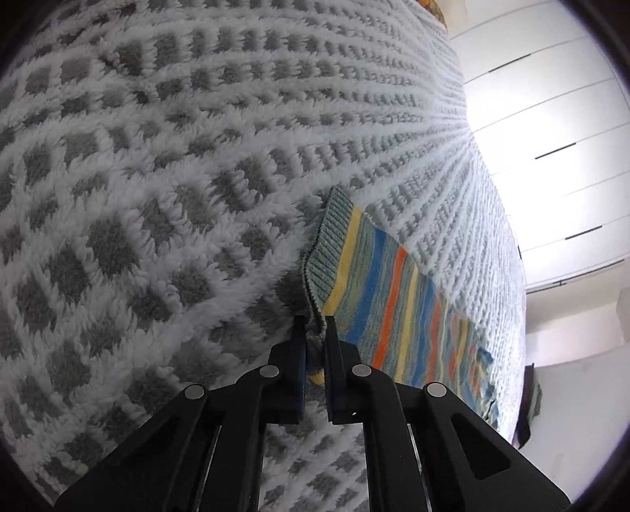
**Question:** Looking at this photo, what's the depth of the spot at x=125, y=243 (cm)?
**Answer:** 6.5 cm

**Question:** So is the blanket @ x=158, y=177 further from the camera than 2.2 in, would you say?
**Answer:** yes

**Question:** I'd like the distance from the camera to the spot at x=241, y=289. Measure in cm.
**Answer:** 9.3 cm

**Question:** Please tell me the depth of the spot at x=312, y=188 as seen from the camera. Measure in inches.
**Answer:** 5.0 in

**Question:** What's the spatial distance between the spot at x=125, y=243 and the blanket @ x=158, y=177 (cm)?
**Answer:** 3.0 cm

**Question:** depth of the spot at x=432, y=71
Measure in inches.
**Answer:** 13.4 in

